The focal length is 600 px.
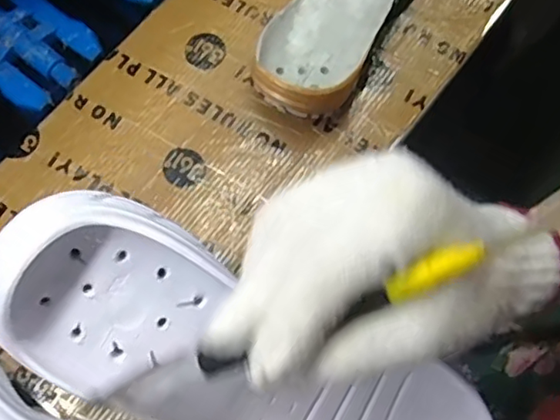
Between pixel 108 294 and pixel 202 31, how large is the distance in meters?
0.287

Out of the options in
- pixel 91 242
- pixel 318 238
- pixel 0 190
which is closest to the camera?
pixel 318 238

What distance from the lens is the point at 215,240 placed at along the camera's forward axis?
0.455 m

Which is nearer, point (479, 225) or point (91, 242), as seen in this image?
point (479, 225)

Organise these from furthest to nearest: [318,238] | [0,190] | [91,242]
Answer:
[0,190] → [91,242] → [318,238]

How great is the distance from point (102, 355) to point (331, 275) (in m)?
0.128

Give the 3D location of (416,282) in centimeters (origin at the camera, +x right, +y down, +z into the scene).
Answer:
(5.1, 2.7, 22.6)

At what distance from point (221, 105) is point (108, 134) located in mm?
92

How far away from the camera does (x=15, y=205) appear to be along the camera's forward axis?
18.20 inches

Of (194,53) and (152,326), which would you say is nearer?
(152,326)

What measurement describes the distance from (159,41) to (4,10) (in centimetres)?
16.5

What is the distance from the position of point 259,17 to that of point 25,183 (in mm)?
231

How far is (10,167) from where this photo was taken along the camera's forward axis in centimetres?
46.7

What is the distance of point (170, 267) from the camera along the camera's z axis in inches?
11.26

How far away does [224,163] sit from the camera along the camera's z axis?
47.1 centimetres

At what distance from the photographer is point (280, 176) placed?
1.541 ft

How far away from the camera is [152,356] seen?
0.289 metres

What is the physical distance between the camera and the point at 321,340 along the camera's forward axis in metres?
0.222

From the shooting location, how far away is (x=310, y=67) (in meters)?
0.467

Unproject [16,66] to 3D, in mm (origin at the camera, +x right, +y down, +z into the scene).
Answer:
(-236, -129, 533)

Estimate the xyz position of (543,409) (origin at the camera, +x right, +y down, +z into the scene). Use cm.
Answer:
(18.1, 13.7, 42.5)

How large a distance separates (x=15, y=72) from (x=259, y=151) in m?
0.238

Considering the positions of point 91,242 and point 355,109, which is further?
point 355,109
